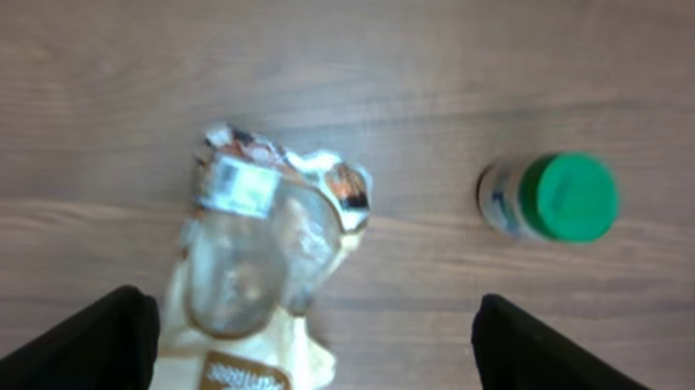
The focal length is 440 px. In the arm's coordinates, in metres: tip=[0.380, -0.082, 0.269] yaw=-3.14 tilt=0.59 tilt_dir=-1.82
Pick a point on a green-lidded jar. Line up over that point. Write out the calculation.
Green-lidded jar: pixel (549, 199)
Going straight down, the gripper lands at: (256, 240)
Offset right in the image ≈ 0.203 m
Offset up in the image ≈ 0.032 m
Image right, in the arm's axes = (cos(yaw), sin(yaw)) = (cos(-3.14), sin(-3.14)) = (-1.000, -0.002)
Image up, in the arm's axes = (-sin(yaw), cos(yaw)) = (0.002, -1.000)
Move = offset right × image right + offset up × image up = 0.203 × (-1.000, -0.002) + 0.032 × (0.002, -1.000) = (-0.203, -0.032) m
Goal = tip + move = (0.380, -0.082) + (-0.203, -0.032) = (0.177, -0.114) m
Distance to move = √((-0.203)² + (-0.032)²) = 0.206 m
Lined up before moving (within 0.02 m)? 0.206 ≥ 0.02, so no
